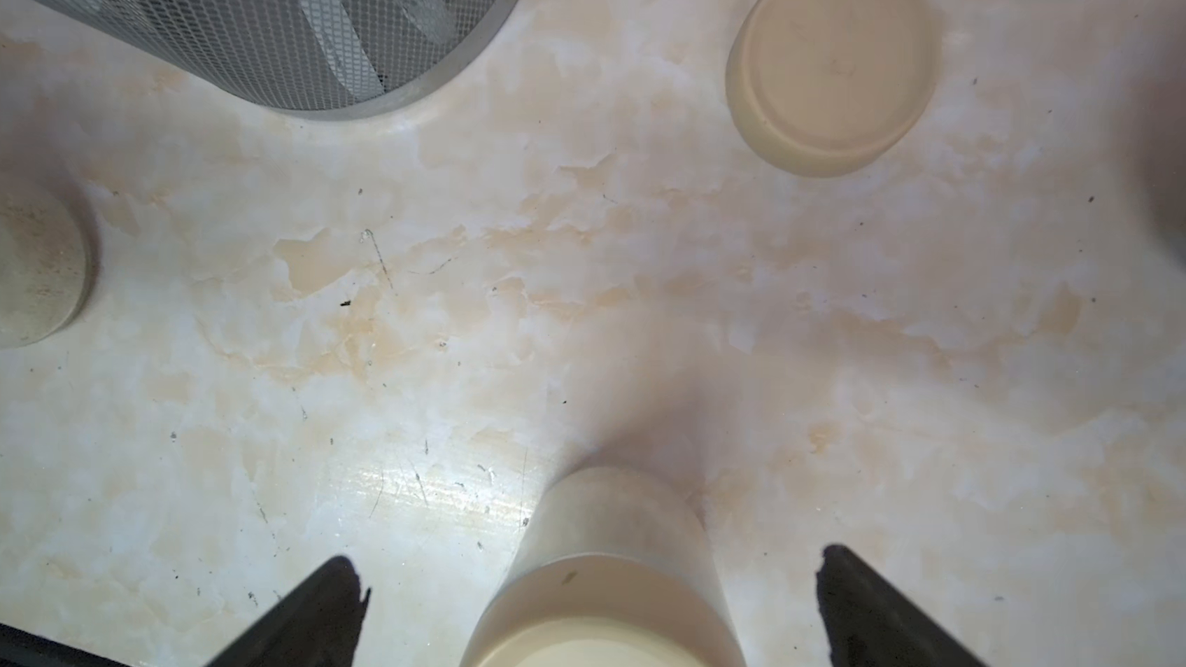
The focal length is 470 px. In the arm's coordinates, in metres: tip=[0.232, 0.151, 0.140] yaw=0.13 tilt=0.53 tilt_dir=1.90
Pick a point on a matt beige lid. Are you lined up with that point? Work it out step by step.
Matt beige lid: pixel (832, 66)
Where the gripper would land: (624, 441)
Offset right in the picture ≈ 0.092 m
Offset up in the picture ≈ 0.157 m
Picture right, in the arm's axes = (cos(yaw), sin(yaw)) = (cos(0.13), sin(0.13)) = (0.992, 0.130)
Picture up, in the arm's axes = (-sin(yaw), cos(yaw)) = (-0.130, 0.992)
Move = offset right × picture right + offset up × picture up = 0.092 × (0.992, 0.130) + 0.157 × (-0.130, 0.992) = (0.071, 0.168) m
Target = tip + move = (0.232, 0.151) + (0.071, 0.168) = (0.303, 0.319) m
Length of the move = √(0.071² + 0.168²) = 0.182 m
Lined up (within 0.02 m)? 0.182 ≥ 0.02, so no
